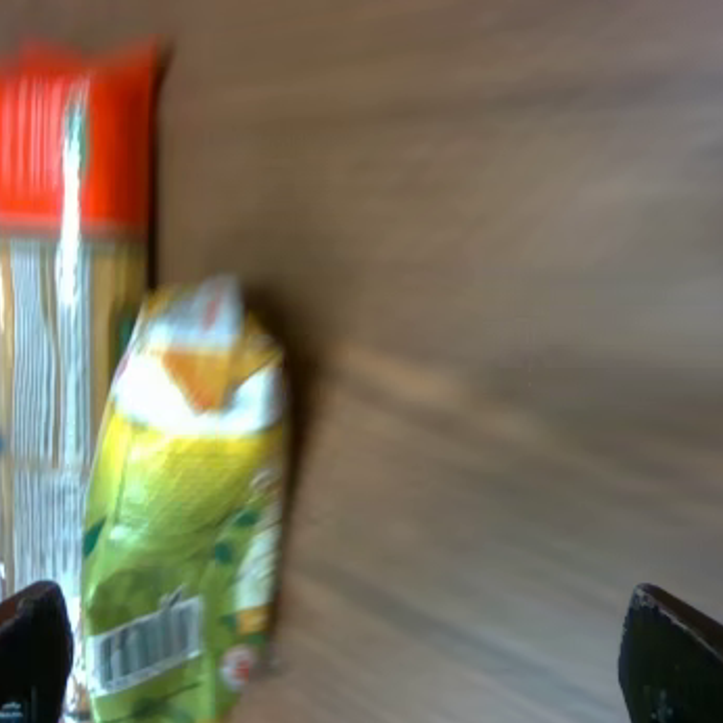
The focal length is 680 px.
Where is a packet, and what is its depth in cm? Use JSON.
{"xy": [189, 462], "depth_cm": 18.2}
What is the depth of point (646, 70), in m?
0.155
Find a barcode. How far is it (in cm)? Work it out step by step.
Pixel: (151, 644)
Edge pixels: (90, 669), (202, 617)
Size in the image = sqrt((202 - 90)^2 + (669 - 617)^2) = 123 px
Physical size ≈ 3.5 cm
Distance from the camera = focal length * physical size / size in the image = 680 * 3.5 / 123 = 19.3 cm
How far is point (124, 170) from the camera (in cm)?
22.9
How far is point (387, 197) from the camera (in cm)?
19.4
